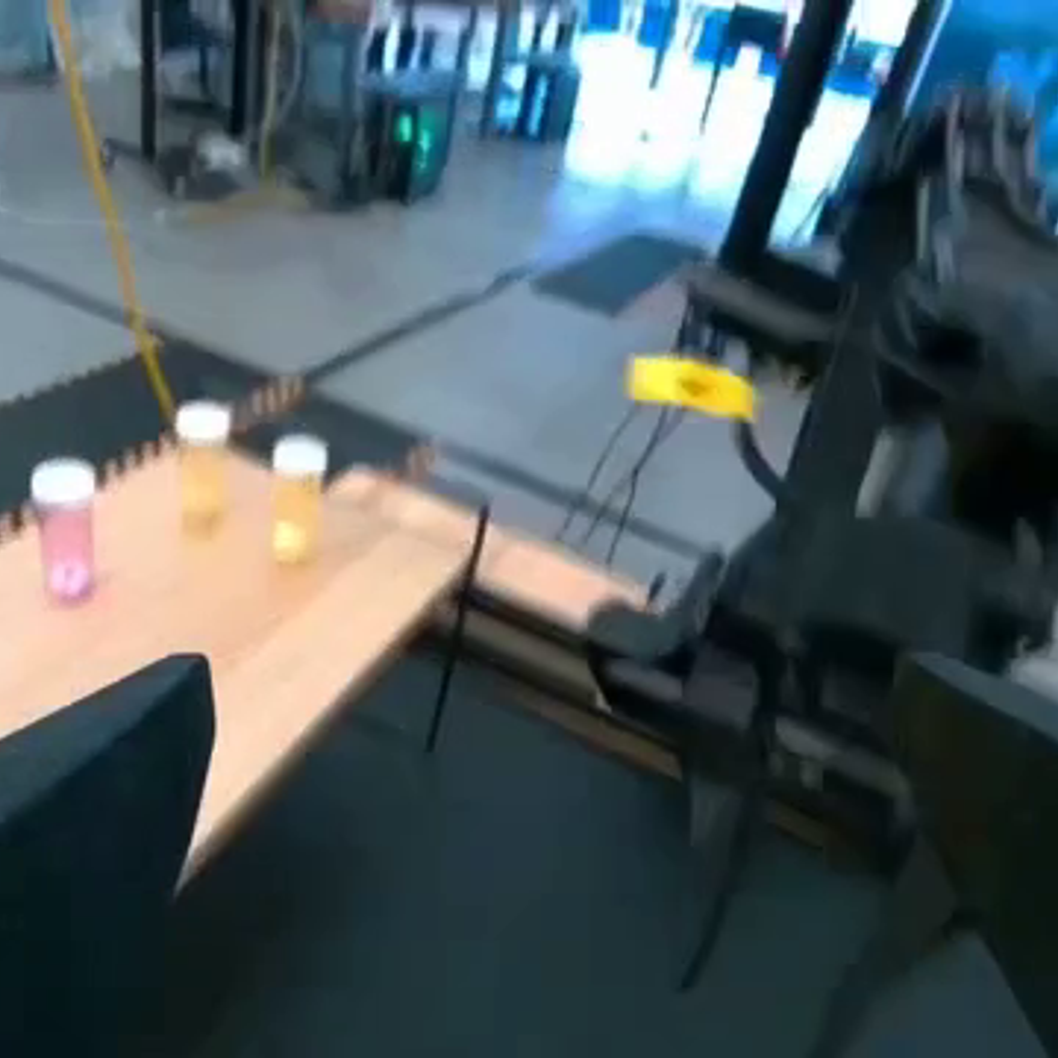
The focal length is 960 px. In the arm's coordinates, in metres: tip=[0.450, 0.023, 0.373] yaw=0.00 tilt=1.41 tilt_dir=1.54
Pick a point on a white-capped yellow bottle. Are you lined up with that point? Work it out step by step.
White-capped yellow bottle: pixel (301, 459)
Spot straight below the gripper: below the picture
Gap right in the picture: about -0.062 m
Gap up in the picture: about 0.353 m
Picture right, in the arm's axes = (cos(yaw), sin(yaw)) = (cos(0.00), sin(0.00)) = (1.000, 0.000)
Picture up, in the arm's axes = (-sin(yaw), cos(yaw)) = (0.000, 1.000)
Move = gap right * picture right + gap up * picture up = -0.062 * (1.000, 0.000) + 0.353 * (0.000, 1.000) = (-0.062, 0.353) m
Target = tip + move = (0.450, 0.023) + (-0.062, 0.353) = (0.388, 0.376) m
Distance to move = sqrt((-0.062)^2 + 0.353^2) = 0.358 m
Lined up (within 0.02 m)? 0.358 >= 0.02, so no
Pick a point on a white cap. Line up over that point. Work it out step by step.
White cap: pixel (66, 474)
Spot straight below the gripper: below the picture
Gap right in the picture: about -0.161 m
Gap up in the picture: about 0.299 m
Picture right, in the arm's axes = (cos(yaw), sin(yaw)) = (cos(0.00), sin(0.00)) = (1.000, 0.000)
Picture up, in the arm's axes = (-sin(yaw), cos(yaw)) = (0.000, 1.000)
Move = gap right * picture right + gap up * picture up = -0.161 * (1.000, 0.000) + 0.299 * (0.000, 1.000) = (-0.161, 0.299) m
Target = tip + move = (0.450, 0.023) + (-0.161, 0.299) = (0.289, 0.322) m
Distance to move = sqrt((-0.161)^2 + 0.299^2) = 0.340 m
Lined up before moving (within 0.02 m)? 0.340 >= 0.02, so no
